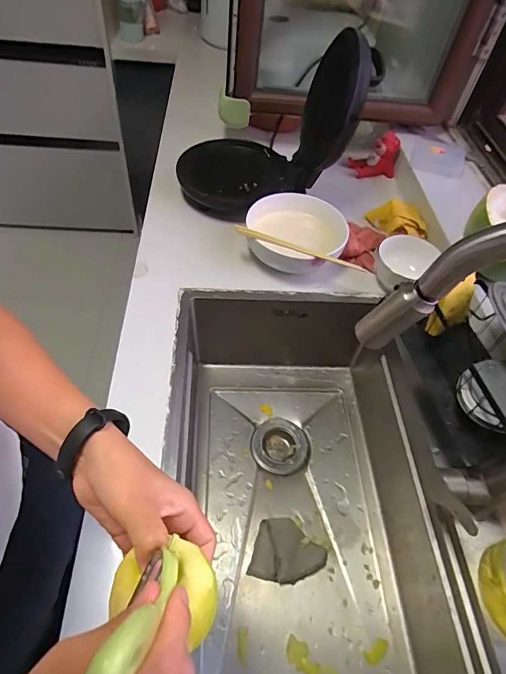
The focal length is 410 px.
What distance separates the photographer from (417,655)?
2.107ft

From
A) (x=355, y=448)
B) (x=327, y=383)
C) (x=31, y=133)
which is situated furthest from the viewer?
(x=31, y=133)

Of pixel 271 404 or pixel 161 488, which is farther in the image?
pixel 271 404

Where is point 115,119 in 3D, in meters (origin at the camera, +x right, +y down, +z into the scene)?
(-0.579, -0.916, 1.680)

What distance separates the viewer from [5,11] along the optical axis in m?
1.35

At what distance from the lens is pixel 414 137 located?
3.516 feet

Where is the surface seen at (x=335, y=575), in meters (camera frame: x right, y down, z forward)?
(0.136, 0.393, 0.698)

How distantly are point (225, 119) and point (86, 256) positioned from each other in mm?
1477

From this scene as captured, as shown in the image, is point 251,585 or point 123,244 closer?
point 251,585

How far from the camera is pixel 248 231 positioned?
29.46 inches

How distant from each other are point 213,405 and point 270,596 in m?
0.35

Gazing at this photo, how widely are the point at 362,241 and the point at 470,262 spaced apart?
55.5cm

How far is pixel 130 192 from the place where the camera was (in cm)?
190.6

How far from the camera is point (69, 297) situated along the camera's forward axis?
7.410 ft

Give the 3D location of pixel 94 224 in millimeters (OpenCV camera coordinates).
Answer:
(-823, -585, 2083)

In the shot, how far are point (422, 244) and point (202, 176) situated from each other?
495 mm

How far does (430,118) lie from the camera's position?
3.410ft

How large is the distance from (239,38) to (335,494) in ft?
3.35

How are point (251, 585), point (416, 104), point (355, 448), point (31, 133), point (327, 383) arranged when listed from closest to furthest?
point (251, 585) → point (355, 448) → point (327, 383) → point (416, 104) → point (31, 133)

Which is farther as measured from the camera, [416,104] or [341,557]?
[416,104]

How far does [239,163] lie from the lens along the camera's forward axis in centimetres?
96.3

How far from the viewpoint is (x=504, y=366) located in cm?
51.3

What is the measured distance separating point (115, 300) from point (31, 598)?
200.6 cm
